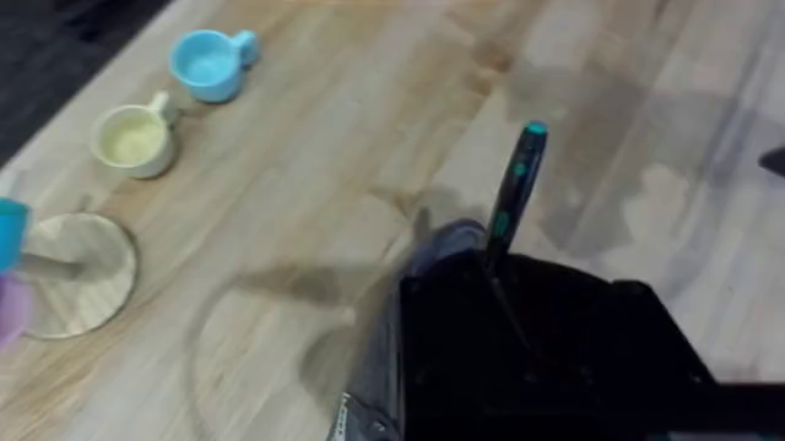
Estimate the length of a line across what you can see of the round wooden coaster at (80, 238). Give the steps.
Real span ≈ 9.8 cm
Edges: (72, 213), (85, 331)
Span in the image = √((85 − 72)² + (331 − 213)²) = 119 px
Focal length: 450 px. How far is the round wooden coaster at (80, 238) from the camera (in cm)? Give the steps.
Depth = focal length × real span ÷ span in the image = 450 × 9.8 ÷ 119 = 37.1 cm
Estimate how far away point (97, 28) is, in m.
1.34
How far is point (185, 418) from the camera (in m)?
0.35
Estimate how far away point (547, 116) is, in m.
0.45
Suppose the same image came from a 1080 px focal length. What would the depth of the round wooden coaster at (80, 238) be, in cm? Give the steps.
Depth = focal length × real span ÷ span in the image = 1080 × 9.8 ÷ 119 = 88.9 cm
